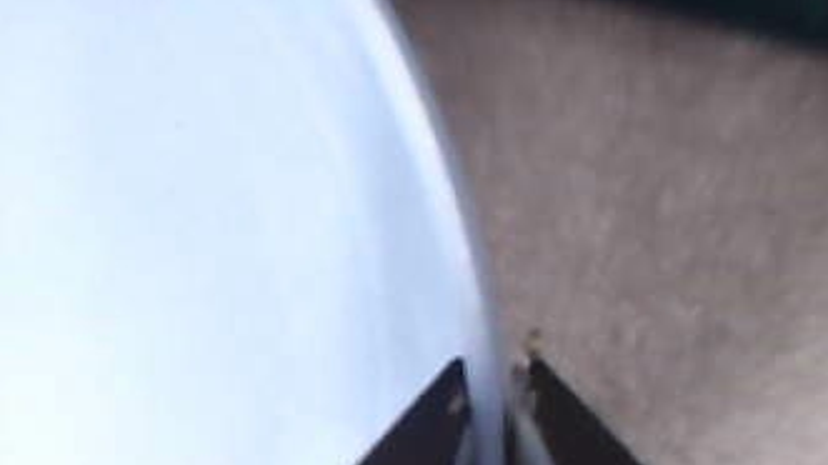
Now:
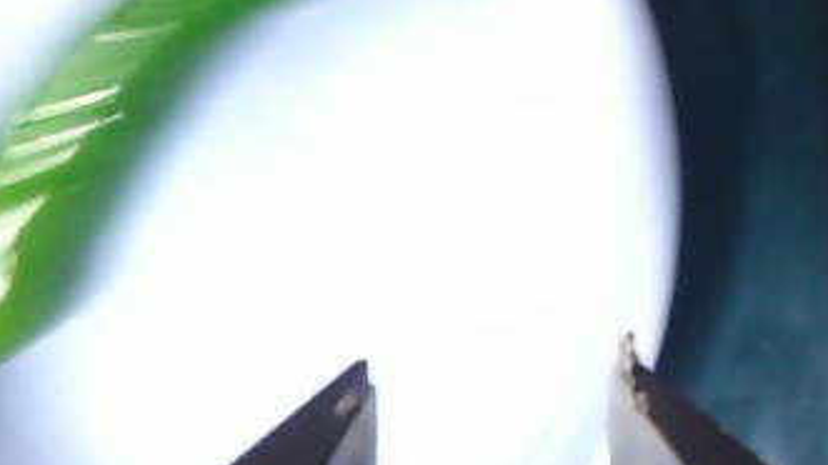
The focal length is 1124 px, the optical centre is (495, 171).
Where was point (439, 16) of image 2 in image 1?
out of view
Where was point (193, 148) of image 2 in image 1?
out of view
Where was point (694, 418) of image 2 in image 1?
on the gripper
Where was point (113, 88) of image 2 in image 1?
out of view
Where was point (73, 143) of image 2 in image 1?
out of view
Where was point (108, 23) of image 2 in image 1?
out of view
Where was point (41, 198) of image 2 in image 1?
out of view
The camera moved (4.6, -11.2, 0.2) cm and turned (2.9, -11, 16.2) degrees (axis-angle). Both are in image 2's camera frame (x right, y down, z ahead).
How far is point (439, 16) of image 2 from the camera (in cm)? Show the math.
In image 1: out of view, so can't triangulate
Depth by eye ≈ 23.2 cm
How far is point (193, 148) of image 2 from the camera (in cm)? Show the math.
In image 1: out of view, so can't triangulate
Depth by eye ≈ 26.2 cm
